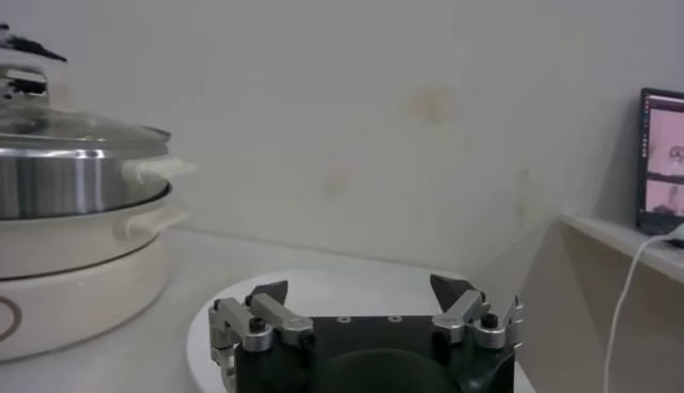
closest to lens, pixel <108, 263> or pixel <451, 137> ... pixel <108, 263>
